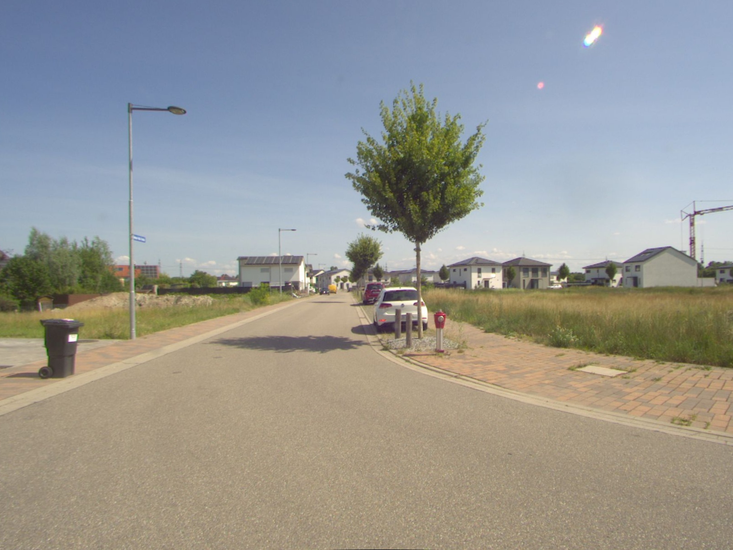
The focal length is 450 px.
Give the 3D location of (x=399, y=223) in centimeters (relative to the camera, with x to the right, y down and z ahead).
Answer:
(88, -131, 1203)

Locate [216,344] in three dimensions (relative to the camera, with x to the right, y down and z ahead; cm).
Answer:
(-399, 178, 1206)

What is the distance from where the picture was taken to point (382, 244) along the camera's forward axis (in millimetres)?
41574

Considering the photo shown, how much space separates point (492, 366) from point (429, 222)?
4.14 meters

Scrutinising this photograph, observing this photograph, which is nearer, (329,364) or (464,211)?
(329,364)

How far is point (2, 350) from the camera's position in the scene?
10.2 meters

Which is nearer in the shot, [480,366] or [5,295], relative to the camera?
[480,366]

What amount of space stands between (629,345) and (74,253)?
220 ft

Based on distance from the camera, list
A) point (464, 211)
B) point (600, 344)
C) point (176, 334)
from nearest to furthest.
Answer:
point (600, 344), point (464, 211), point (176, 334)

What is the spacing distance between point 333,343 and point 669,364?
794 centimetres

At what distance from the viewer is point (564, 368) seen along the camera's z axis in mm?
8248

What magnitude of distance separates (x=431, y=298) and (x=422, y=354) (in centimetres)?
1923

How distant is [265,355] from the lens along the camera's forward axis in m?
10.3

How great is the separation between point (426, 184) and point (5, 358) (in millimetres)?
9812

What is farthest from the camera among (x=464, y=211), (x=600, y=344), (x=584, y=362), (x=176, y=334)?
(x=176, y=334)

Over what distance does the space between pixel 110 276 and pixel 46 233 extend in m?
9.90

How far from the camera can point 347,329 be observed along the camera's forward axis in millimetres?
16545

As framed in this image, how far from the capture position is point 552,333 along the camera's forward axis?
38.3 feet

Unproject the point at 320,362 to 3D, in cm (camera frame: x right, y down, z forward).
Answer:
(-94, 176, 939)

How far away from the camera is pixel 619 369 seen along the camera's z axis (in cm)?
788

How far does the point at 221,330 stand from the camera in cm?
1585

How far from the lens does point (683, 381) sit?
273 inches

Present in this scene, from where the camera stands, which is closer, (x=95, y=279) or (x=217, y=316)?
(x=217, y=316)
